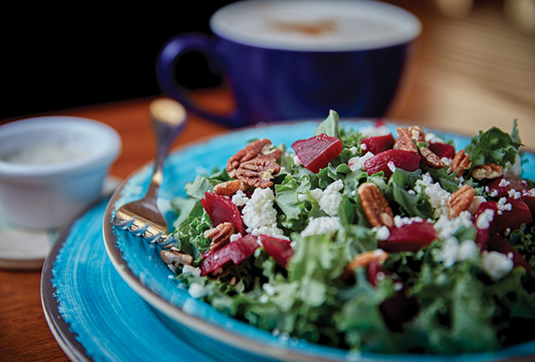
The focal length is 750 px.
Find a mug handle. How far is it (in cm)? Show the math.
Pixel: (171, 71)
Endpoints: (170, 39), (219, 123)
Apparent span = √((219 − 170)² + (123 − 39)²) = 97 px
Physical span ≈ 6.2 cm
Depth = focal length × physical span / apparent span = 750 × 6.2 / 97 = 47.9 cm
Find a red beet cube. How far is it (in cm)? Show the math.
Pixel: (229, 254)
Endpoints: (200, 267), (256, 241)
Apparent span = √((256 − 200)² + (267 − 241)²) = 62 px
Physical span ≈ 2.4 cm
Depth = focal length × physical span / apparent span = 750 × 2.4 / 62 = 29.0 cm
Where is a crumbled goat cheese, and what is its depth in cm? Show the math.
Pixel: (261, 213)
Endpoints: (258, 188), (264, 233)
Apparent span = √((264 − 258)² + (233 − 188)²) = 45 px
Physical span ≈ 1.9 cm
Depth = focal length × physical span / apparent span = 750 × 1.9 / 45 = 31.7 cm
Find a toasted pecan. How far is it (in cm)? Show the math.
Pixel: (258, 172)
Endpoints: (234, 175), (280, 169)
Apparent span = √((280 − 234)² + (175 − 169)²) = 46 px
Physical span ≈ 2.0 cm
Depth = focal length × physical span / apparent span = 750 × 2.0 / 46 = 32.6 cm
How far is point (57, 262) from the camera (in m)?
0.318
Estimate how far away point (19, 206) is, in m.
0.380
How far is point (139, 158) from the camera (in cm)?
48.3
